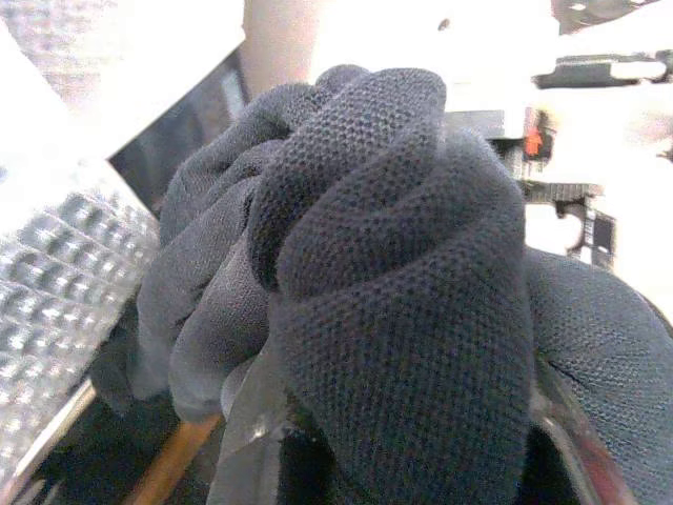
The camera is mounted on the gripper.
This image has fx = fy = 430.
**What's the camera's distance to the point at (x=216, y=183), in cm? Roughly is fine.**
11 cm

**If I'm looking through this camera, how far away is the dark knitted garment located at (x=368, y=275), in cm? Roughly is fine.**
5 cm

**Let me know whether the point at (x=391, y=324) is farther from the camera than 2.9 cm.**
yes

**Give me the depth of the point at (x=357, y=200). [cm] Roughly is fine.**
5 cm

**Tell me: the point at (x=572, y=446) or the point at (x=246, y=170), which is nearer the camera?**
the point at (x=572, y=446)

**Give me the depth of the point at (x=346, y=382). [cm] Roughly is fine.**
5 cm

